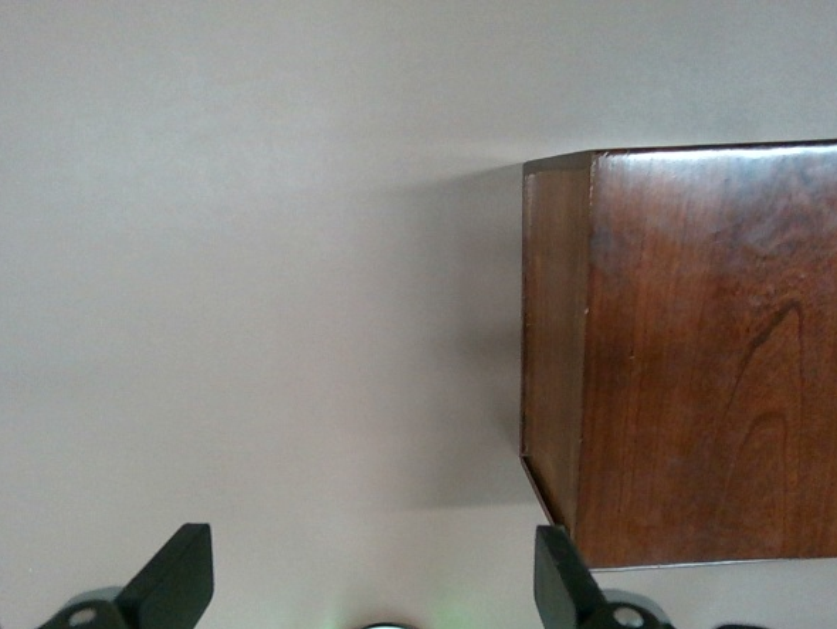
> Compute the x-y correction (end-effector frame, no approach) needed to point the gripper at the block located at <691, 273>.
Shift 21.9 centimetres right and 9.5 centimetres up.
> The block located at <691, 273> — how far ahead of the fingertips along the approach axis?
Still 24.8 centimetres.
